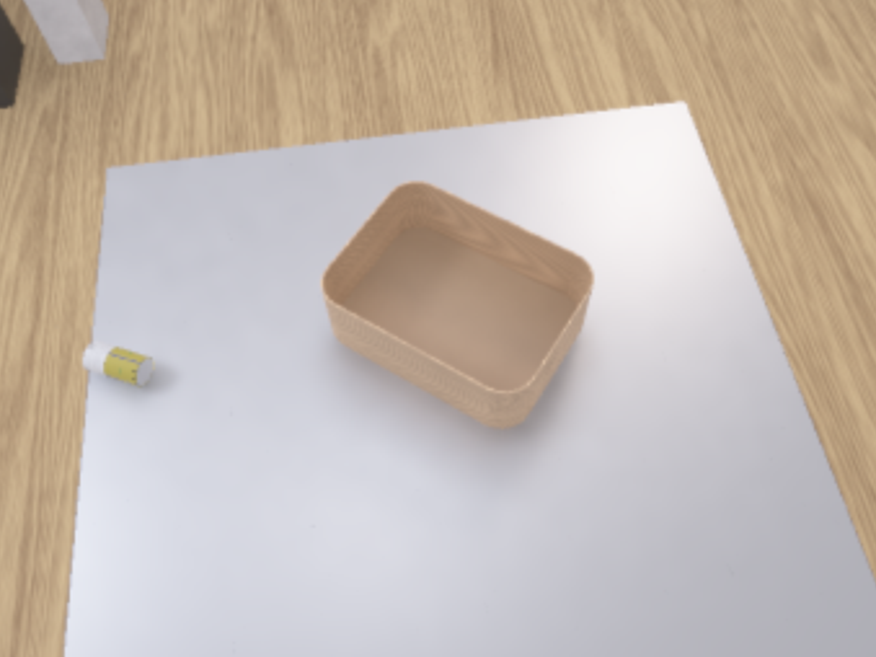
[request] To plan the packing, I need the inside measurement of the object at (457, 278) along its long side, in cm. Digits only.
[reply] 19.0
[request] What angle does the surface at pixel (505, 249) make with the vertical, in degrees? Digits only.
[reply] 1
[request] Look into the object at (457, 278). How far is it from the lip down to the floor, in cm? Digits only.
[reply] 6.4
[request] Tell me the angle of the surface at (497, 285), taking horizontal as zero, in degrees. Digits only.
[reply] 0
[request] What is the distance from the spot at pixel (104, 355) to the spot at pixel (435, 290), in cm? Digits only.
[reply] 28.3
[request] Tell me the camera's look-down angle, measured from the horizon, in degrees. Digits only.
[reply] 60
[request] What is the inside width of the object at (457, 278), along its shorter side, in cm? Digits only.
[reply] 14.2
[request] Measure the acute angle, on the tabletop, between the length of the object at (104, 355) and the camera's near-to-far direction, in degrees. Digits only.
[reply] 69
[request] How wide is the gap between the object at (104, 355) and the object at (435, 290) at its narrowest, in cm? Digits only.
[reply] 15.1
